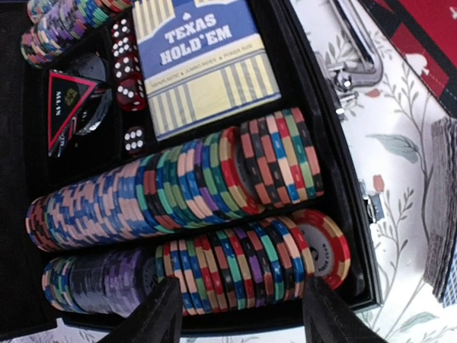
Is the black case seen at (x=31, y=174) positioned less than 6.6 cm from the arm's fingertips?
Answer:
no
